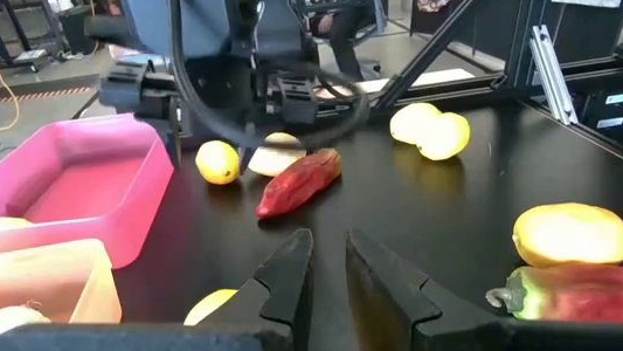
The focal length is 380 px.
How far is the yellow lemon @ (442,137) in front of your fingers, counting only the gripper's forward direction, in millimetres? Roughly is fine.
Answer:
343 millimeters
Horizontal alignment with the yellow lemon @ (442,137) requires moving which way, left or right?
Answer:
Right
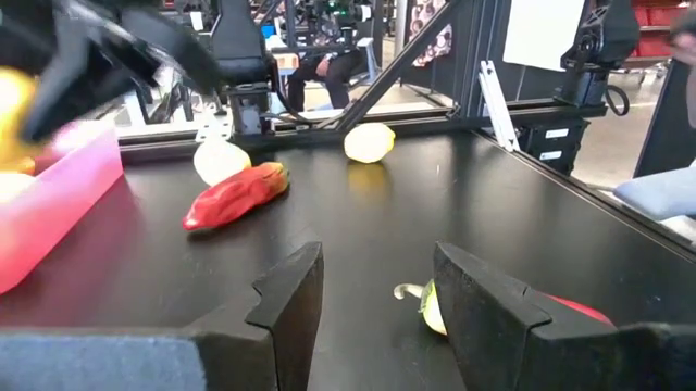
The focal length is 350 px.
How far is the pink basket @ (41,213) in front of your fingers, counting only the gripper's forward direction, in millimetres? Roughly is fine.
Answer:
185 millimeters
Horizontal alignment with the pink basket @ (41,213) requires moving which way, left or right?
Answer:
Left
